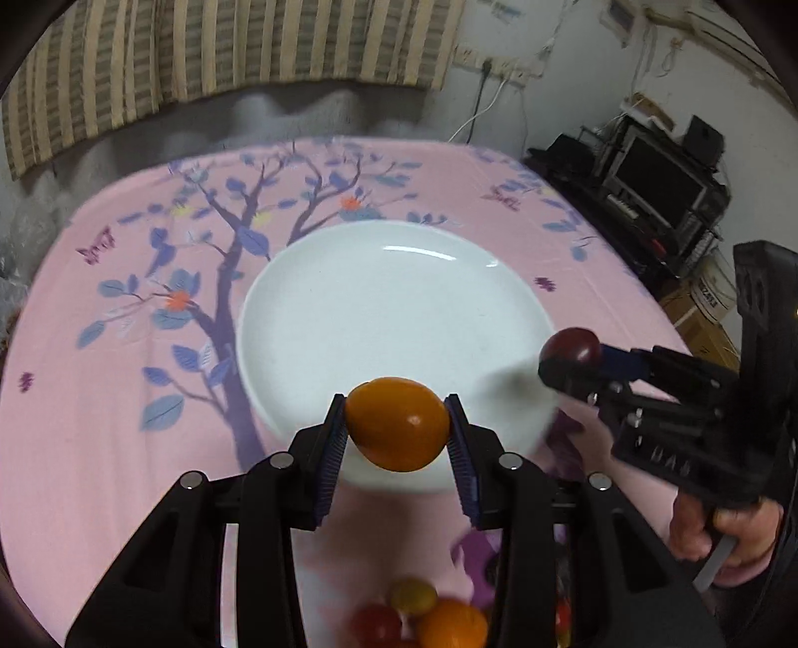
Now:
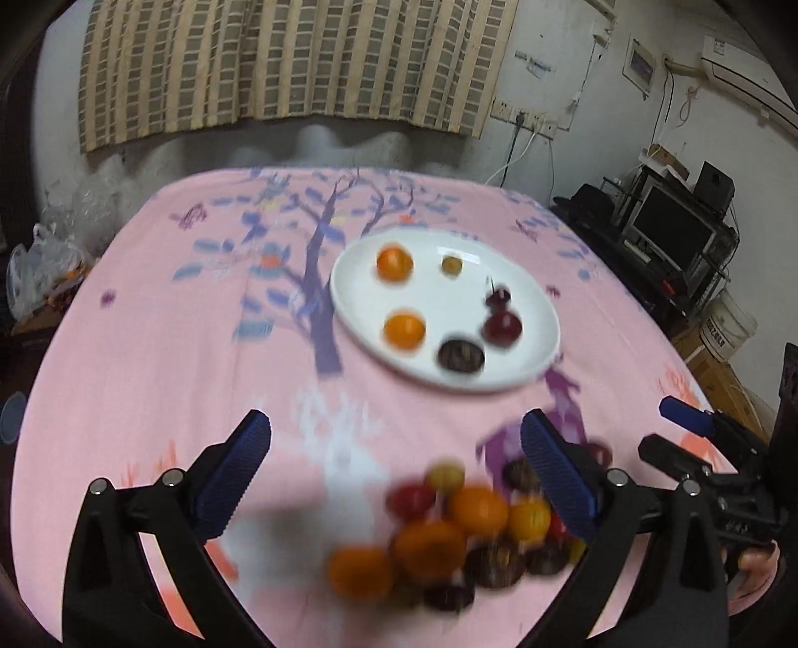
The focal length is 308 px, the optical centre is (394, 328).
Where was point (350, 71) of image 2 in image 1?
[284, 30]
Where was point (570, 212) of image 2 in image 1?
[548, 165]
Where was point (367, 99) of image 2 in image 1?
[307, 59]
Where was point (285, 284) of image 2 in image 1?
[194, 333]
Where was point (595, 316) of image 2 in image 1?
[596, 311]
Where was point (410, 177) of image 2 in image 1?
[358, 143]
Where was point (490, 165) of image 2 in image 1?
[455, 117]
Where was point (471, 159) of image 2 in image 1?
[433, 112]
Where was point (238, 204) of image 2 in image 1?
[148, 218]
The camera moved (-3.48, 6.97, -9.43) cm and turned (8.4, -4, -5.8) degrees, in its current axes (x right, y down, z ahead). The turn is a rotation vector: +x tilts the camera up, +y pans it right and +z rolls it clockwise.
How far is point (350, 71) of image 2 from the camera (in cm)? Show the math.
Same point in image 1: (284, 30)
Lens distortion: too large to triangulate
Estimated depth ≈ 65.1 cm
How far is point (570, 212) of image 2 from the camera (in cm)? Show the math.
Same point in image 1: (548, 165)
Lens distortion: too large to triangulate
Estimated depth ≈ 110.8 cm
